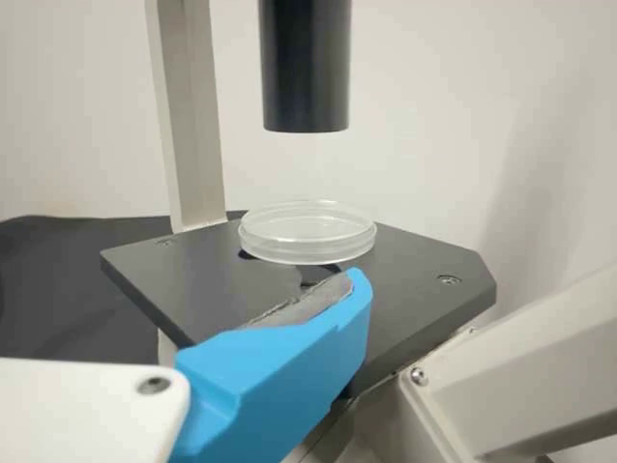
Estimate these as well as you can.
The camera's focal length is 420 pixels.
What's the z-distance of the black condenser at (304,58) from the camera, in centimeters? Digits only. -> 20.2
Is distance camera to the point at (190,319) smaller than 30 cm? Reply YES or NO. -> YES
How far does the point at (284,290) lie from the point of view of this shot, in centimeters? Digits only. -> 20.5
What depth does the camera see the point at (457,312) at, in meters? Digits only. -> 0.187
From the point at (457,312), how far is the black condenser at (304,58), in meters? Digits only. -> 0.137
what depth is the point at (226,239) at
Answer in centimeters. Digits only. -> 27.0
